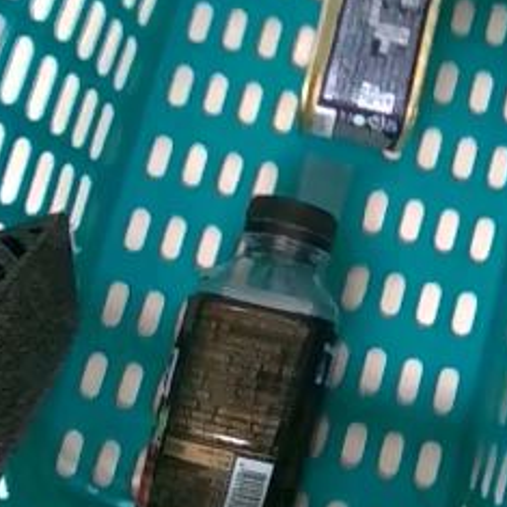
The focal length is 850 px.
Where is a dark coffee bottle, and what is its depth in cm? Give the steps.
Location: (229, 423)
Opposite edges: (165, 381), (315, 418)
Size in the image = √((315 - 165)² + (418 - 381)²) = 154 px
Actual size ≈ 6.3 cm
Distance = focal length × actual size / size in the image = 850 × 6.3 / 154 = 34.8 cm
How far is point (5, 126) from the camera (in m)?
0.315
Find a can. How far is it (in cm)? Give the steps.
Location: (378, 33)
Opposite edges: (320, 24), (429, 48)
Size in the image = √((429 - 320)² + (48 - 24)²) = 112 px
Actual size ≈ 5.0 cm
Distance = focal length × actual size / size in the image = 850 × 5.0 / 112 = 37.9 cm
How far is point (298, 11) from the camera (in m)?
0.432
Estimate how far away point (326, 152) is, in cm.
42.1
